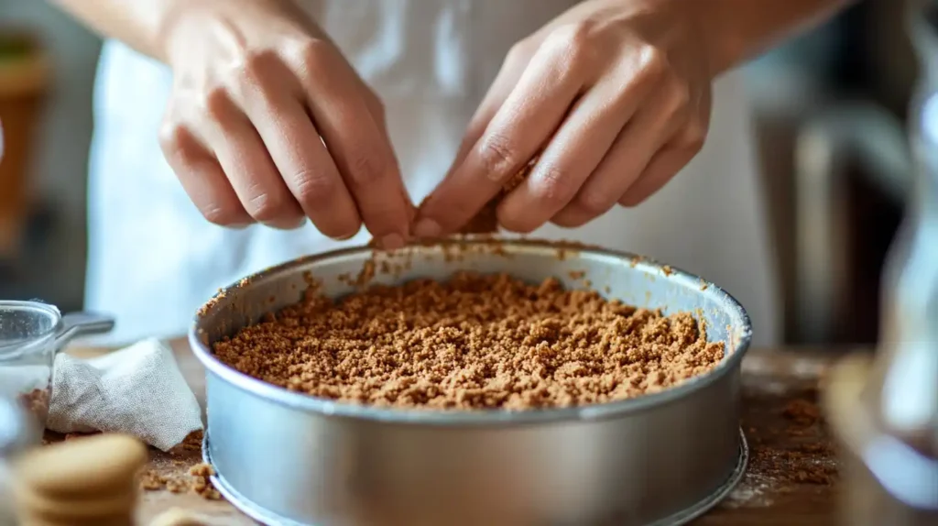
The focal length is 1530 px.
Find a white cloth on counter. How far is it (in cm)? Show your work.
Pixel: (125, 395)
Edge pixels: (53, 389), (198, 402)
Apparent size = √((198 − 53)² + (402 − 389)²) = 146 px
Real size ≈ 6.2 cm
Depth = focal length × real size / apparent size = 1530 × 6.2 / 146 = 65.0 cm
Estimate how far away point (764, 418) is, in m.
0.693
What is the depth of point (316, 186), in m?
0.646
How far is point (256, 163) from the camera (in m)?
0.647
